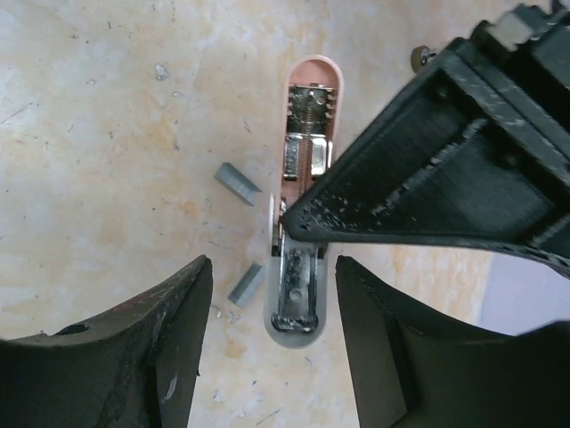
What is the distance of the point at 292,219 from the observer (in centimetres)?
13.8

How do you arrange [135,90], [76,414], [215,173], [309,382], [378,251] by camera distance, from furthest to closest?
[378,251]
[309,382]
[215,173]
[135,90]
[76,414]

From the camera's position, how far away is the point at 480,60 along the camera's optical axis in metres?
0.10

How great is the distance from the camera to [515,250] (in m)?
0.11

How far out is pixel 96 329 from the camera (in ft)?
0.24

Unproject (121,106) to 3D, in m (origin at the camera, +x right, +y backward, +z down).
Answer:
(-0.093, -0.196, -0.062)

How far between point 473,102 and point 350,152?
4.1cm

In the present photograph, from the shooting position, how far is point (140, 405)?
0.07m

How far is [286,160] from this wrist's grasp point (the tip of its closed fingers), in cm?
4.4

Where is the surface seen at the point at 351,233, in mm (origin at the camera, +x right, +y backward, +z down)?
(25, -131, 6)

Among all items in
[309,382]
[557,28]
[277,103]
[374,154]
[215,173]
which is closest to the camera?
[557,28]

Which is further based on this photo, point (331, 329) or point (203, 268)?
point (331, 329)

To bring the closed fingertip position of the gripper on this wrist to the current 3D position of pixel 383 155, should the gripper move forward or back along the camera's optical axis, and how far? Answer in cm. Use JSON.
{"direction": "back", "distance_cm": 2.7}

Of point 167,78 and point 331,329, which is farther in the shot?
point 331,329

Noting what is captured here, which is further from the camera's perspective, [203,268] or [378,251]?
[378,251]

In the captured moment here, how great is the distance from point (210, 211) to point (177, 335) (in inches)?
5.73

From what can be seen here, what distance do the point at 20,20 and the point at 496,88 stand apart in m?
0.21

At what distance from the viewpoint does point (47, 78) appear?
17.4 centimetres

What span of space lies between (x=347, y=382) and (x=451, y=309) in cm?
20.4

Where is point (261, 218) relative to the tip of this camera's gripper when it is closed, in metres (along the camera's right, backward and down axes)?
(-0.014, -0.114, -0.019)

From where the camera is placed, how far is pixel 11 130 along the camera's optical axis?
167 millimetres

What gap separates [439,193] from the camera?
119mm

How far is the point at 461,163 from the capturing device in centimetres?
11.4

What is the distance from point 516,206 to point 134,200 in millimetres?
189

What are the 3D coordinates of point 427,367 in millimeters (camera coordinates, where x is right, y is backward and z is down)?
(25, -61, 27)

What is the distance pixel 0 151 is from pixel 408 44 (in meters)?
0.35

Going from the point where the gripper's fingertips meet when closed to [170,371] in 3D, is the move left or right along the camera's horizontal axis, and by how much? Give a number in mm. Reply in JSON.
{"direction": "left", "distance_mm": 27}
